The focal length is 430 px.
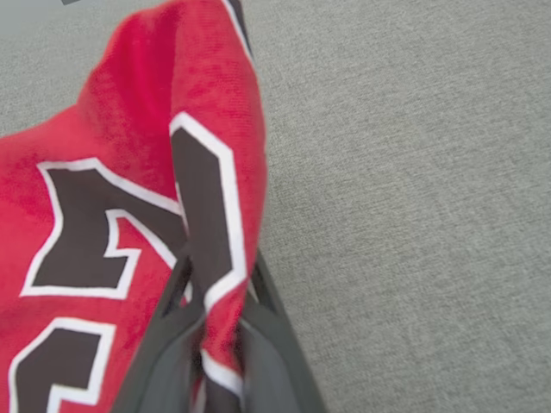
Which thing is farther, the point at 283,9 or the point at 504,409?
the point at 283,9

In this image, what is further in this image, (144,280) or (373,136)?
(373,136)

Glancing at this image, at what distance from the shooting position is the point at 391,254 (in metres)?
0.159

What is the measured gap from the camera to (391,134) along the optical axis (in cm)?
19.1

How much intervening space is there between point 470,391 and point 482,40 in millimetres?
168

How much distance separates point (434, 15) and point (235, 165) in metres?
0.210

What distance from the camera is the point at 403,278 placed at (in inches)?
6.08

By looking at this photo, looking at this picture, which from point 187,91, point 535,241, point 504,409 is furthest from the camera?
point 535,241

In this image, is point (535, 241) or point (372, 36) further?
point (372, 36)

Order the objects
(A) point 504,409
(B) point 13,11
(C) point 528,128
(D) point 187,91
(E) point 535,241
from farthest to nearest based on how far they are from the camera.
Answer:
(B) point 13,11, (C) point 528,128, (E) point 535,241, (A) point 504,409, (D) point 187,91

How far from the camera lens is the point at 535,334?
141 millimetres

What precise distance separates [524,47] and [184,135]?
0.201 metres

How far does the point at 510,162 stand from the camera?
0.178 meters

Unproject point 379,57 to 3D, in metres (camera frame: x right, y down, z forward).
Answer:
(0.051, -0.074, 0.223)

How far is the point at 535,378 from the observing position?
0.134 m

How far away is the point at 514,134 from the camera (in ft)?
0.607

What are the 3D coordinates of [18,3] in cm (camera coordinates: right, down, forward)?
(-36.6, -29.2, 56.4)

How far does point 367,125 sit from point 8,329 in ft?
0.522

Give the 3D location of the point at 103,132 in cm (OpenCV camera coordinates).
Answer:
(-4.2, -1.8, 10.0)

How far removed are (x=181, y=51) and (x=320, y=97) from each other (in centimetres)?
13.4

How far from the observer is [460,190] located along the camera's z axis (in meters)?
0.172

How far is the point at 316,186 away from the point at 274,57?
0.091 metres

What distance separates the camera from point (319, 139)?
19.3cm
